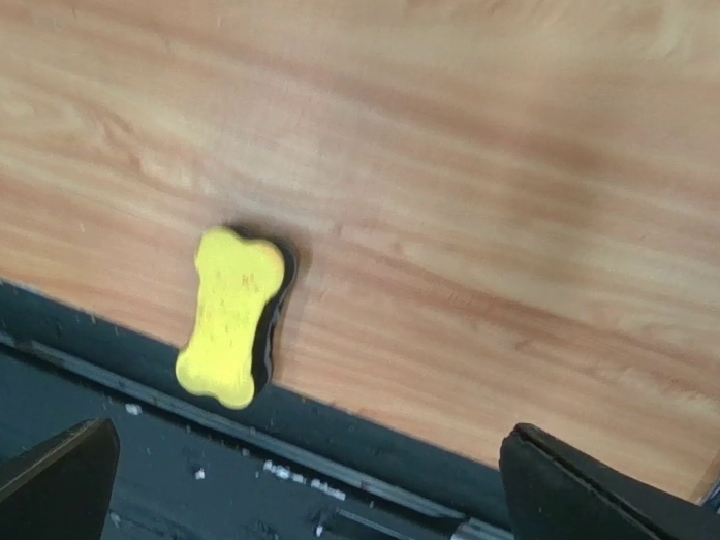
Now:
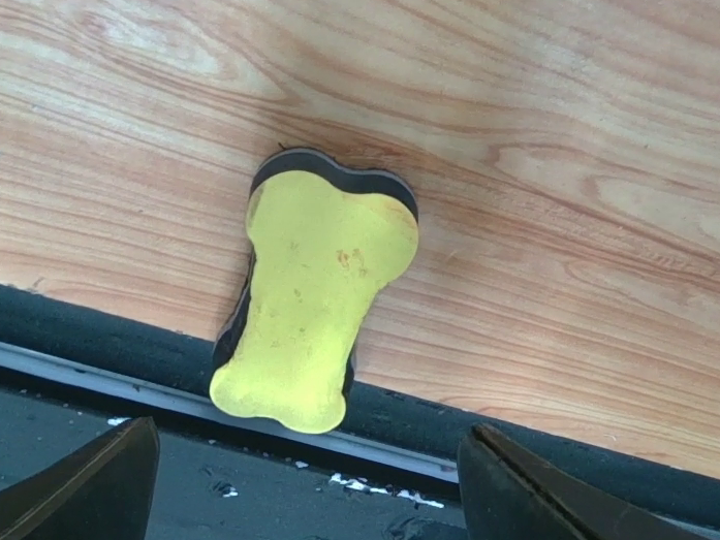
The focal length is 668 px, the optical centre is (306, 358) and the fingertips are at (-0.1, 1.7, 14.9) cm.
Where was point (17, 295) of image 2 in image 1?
[87, 322]
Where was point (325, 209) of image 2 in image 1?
[234, 250]
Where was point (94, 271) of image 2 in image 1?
[125, 298]
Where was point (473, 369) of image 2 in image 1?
[351, 379]
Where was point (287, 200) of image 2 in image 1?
[214, 246]
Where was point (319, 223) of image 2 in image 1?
[231, 259]
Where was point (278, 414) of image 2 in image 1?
[216, 389]
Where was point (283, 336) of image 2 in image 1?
[216, 332]
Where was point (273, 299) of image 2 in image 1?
[209, 306]
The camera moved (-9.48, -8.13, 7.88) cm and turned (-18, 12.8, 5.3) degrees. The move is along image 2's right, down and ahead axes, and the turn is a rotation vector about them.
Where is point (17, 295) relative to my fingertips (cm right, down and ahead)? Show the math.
Match in image 1: (87, 322)
Lens distortion: small
With the camera's turn undone = (87, 322) rotated by (18, -12.8, -5.3) degrees = (-132, 116)
Shift in y = 116 - 295 = -179 px
Pixels from centre = 116 - 358 = -242 px
Depth = (focal length · move down - pixels from centre · move ahead) / shift = (668 · (-8.13) - (-242) · 7.88) / (-179) = (-5430.84 - (-1906.96)) / (-179) = -3523.88 / (-179) = 19.7 cm
Right of the camera = (x - centre x) · depth / focal length = (17 - 306) · 19.7 / 668 = -8.5 cm
Down from the camera = (y - centre y) · depth / focal length = (295 - 358) · 19.7 / 668 = -1.9 cm
Offset = (right, down, depth) - fingertips = (-8.5, -1.9, 19.7) - (-0.1, 1.7, 14.9) = (-8.4, -3.6, 4.8) cm
Between the fingers? no
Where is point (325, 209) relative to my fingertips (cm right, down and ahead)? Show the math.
Match in image 1: (234, 250)
Lens distortion: small
With the camera's turn undone = (234, 250) rotated by (18, -12.8, -5.3) degrees = (36, 17)
Shift in x = 36 - 325 = -289 px
Pixels from centre = 36 - 306 = -270 px
Depth = (focal length · move right - pixels from centre · move ahead) / shift = (668 · (-9.48) - (-270) · 7.88) / (-289) = (-6332.64 - (-2127.6)) / (-289) = -4205.04 / (-289) = 14.6 cm
Right of the camera = (x - centre x) · depth / focal length = (325 - 306) · 14.6 / 668 = 0.4 cm
Down from the camera = (y - centre y) · depth / focal length = (209 - 358) · 14.6 / 668 = -3.3 cm
Offset = (right, down, depth) - fingertips = (0.4, -3.3, 14.6) - (-0.1, 1.7, 14.9) = (0.5, -5.0, -0.3) cm
Between the fingers? no
